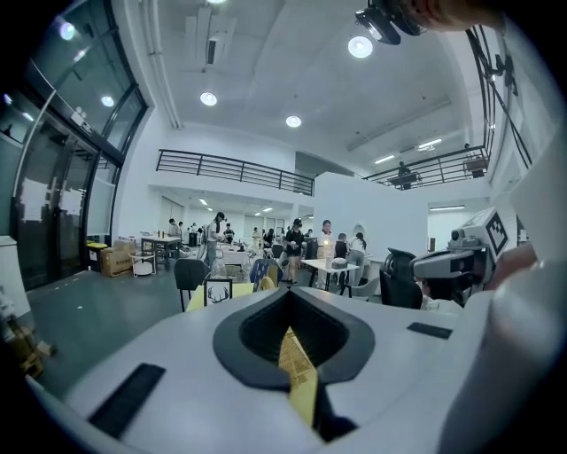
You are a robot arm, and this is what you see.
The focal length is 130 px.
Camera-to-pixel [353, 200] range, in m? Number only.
3.73
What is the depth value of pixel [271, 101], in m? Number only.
3.53
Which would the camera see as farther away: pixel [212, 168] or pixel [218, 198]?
pixel [218, 198]
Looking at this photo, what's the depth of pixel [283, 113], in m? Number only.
4.03
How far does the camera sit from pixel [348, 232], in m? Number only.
3.75
